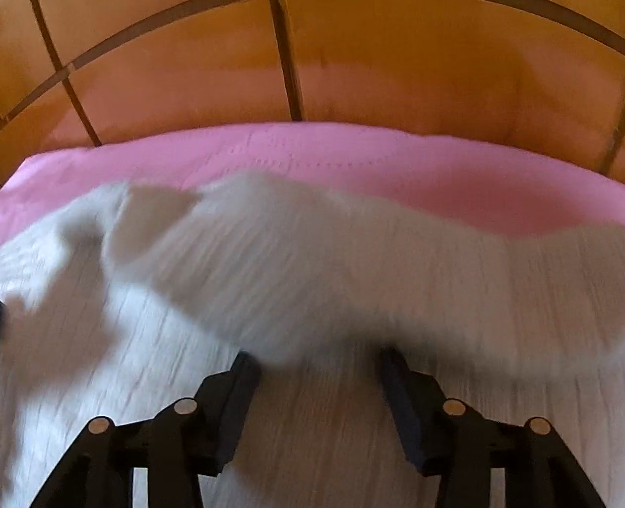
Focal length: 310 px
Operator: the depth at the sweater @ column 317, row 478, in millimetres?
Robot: 86 mm
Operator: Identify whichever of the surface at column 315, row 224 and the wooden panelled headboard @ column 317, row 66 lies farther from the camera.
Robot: the wooden panelled headboard @ column 317, row 66
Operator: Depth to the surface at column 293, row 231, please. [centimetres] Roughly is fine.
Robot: 10 cm
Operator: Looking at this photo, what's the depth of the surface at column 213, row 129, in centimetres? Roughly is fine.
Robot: 31 cm
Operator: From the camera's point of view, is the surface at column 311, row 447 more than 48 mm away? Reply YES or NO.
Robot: YES
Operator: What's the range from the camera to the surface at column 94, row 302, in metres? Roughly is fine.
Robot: 0.15 m
